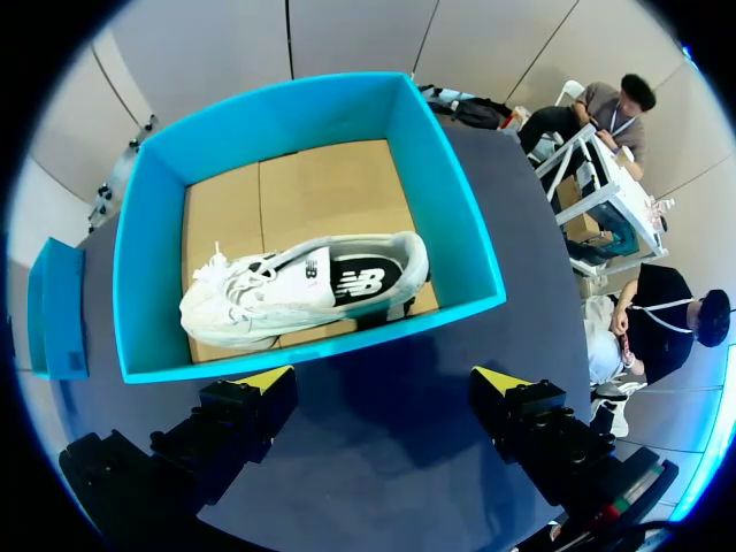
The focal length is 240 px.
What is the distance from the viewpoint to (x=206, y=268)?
19.6 centimetres

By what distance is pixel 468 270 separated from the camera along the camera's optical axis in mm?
225

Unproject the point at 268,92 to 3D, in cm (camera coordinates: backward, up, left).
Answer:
(-19.6, 22.6, 13.7)

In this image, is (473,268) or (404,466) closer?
(473,268)

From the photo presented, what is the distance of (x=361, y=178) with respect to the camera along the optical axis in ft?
1.091

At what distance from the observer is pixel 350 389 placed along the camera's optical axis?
0.283 metres

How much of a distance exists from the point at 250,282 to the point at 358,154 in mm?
256

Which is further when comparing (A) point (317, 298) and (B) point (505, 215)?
(B) point (505, 215)

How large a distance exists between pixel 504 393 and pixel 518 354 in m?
0.311

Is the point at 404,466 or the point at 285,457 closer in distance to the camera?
the point at 285,457

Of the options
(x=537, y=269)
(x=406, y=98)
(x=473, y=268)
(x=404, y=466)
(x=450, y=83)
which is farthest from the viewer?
(x=450, y=83)

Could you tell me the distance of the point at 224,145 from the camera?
246mm

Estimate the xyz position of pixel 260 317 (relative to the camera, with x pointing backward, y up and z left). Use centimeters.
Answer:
(-19.2, -3.1, 10.8)

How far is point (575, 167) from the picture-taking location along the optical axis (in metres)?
0.820

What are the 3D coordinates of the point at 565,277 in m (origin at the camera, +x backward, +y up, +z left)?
(-0.372, 0.010, -0.349)

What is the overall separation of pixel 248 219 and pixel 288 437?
0.305 meters

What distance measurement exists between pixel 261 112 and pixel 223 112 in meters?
0.052

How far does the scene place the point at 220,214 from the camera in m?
0.289

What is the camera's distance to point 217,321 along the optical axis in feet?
0.657

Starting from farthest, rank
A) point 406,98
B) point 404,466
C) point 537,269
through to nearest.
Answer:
point 537,269, point 404,466, point 406,98

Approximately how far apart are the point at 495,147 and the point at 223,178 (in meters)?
0.507

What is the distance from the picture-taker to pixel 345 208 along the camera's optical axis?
321 mm

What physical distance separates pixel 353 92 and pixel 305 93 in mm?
62
